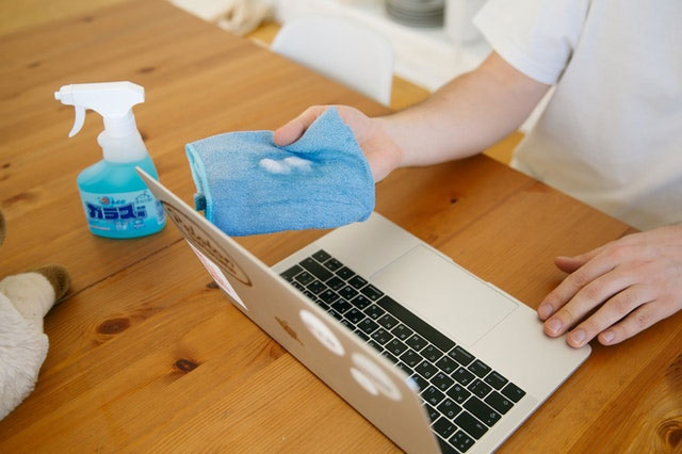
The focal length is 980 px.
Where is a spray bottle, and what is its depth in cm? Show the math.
Pixel: (118, 163)
Opposite edges: (99, 83), (130, 237)
Size in the image = √((130 − 99)² + (237 − 83)²) = 157 px
True size ≈ 16.2 cm
Depth = focal length × true size ÷ size in the image = 980 × 16.2 ÷ 157 = 101.1 cm
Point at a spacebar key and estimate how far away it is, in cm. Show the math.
Pixel: (416, 324)
Opposite edges: (379, 300), (452, 347)
Size in the image = √((452 − 379)² + (347 − 300)²) = 87 px
True size ≈ 8.5 cm
Depth = focal length × true size ÷ size in the image = 980 × 8.5 ÷ 87 = 95.7 cm
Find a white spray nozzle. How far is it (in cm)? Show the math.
Pixel: (112, 115)
Opposite edges: (80, 83), (144, 157)
Size in the image = √((144 − 80)² + (157 − 83)²) = 98 px
True size ≈ 9.6 cm
Depth = focal length × true size ÷ size in the image = 980 × 9.6 ÷ 98 = 96.0 cm
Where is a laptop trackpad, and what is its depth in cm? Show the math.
Pixel: (443, 294)
Opposite edges: (384, 268), (500, 321)
Size in the image = √((500 − 384)² + (321 − 268)²) = 128 px
True size ≈ 12.9 cm
Depth = focal length × true size ÷ size in the image = 980 × 12.9 ÷ 128 = 98.8 cm
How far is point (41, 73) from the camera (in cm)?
140.7
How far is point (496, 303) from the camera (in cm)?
97.8
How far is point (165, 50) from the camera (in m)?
1.45
